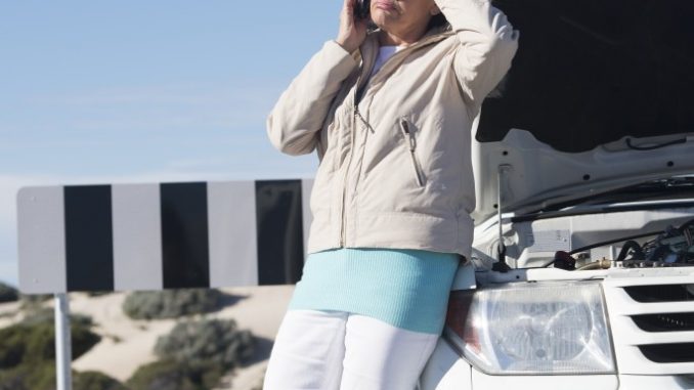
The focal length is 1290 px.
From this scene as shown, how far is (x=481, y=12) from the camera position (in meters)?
3.41

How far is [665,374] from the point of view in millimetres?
3160

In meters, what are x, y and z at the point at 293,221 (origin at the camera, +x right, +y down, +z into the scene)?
(-0.25, 0.13, 6.09)

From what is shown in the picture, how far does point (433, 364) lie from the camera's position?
3.34m

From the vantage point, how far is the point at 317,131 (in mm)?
3660

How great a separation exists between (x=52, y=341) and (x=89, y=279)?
858cm

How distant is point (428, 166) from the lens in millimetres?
3361

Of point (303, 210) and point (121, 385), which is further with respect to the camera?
point (121, 385)

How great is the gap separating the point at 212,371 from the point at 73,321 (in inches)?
129

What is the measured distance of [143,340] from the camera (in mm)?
16547

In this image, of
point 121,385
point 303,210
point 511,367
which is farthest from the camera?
point 121,385

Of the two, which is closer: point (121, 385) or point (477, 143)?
point (477, 143)

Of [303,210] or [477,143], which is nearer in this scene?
[477,143]

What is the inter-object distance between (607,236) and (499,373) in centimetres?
157

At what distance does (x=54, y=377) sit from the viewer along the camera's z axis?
523 inches

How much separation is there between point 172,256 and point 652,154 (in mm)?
2359

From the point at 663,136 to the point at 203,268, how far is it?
2303 millimetres

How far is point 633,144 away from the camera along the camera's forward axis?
4.90m

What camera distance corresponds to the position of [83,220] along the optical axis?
596 cm

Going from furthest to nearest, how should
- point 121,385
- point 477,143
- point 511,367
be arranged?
point 121,385, point 477,143, point 511,367

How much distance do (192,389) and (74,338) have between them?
6.92 feet

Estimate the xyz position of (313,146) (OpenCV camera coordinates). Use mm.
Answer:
(-96, -139, 3723)

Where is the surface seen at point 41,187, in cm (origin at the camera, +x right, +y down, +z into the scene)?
(-140, -3, 592)
